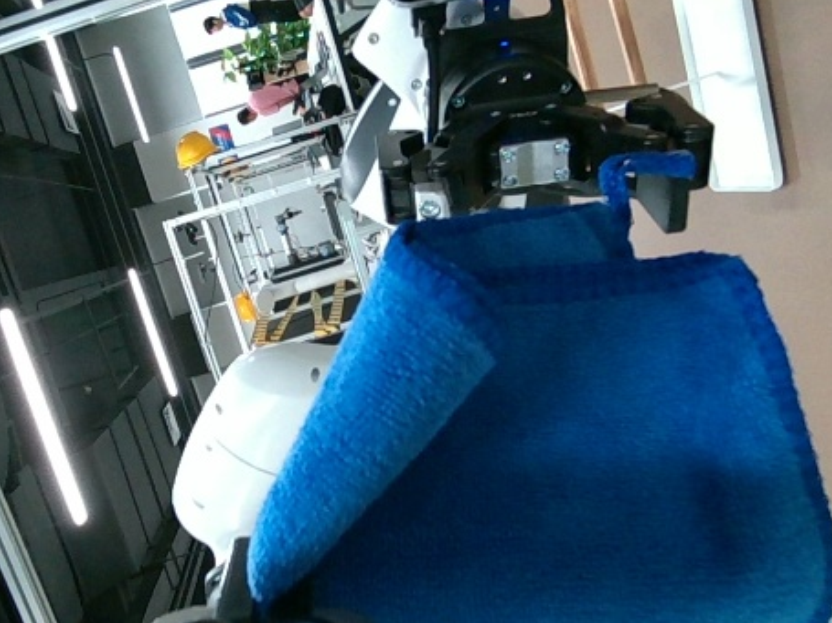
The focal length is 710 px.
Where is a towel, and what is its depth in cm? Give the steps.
Pixel: (553, 466)
Opposite edges: (346, 336), (829, 512)
Apparent size = √((829 − 346)² + (512 − 336)²) = 514 px
Real size ≈ 11.3 cm
Distance from the camera = focal length × real size / apparent size = 710 × 11.3 / 514 = 15.6 cm
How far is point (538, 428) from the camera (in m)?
0.157
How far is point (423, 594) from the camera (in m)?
0.150
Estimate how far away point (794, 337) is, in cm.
71.3
